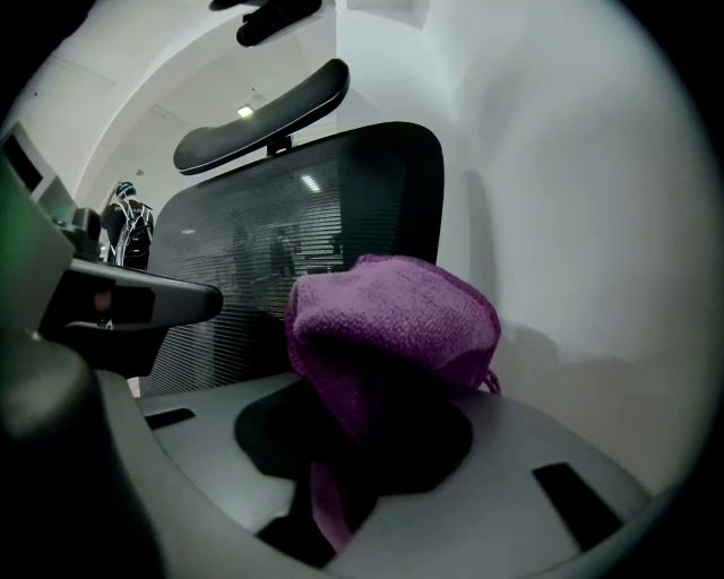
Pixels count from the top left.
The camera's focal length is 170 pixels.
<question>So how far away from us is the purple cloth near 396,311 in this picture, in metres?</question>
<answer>0.063 m</answer>
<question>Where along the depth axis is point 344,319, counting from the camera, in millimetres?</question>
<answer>61 mm</answer>
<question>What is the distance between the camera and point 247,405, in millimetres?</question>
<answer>45 mm</answer>
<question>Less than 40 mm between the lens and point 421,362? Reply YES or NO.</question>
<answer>NO</answer>
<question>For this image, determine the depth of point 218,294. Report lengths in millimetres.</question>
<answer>109 mm</answer>
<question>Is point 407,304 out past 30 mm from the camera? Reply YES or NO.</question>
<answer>YES</answer>
